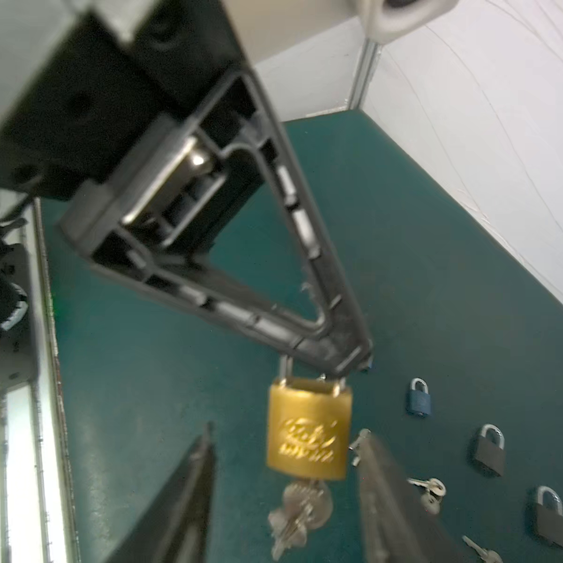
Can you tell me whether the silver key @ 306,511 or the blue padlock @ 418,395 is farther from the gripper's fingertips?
blue padlock

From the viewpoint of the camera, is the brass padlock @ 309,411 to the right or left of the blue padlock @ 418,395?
left

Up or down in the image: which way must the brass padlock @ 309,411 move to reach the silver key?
down

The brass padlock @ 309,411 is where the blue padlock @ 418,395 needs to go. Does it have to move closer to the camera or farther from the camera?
closer

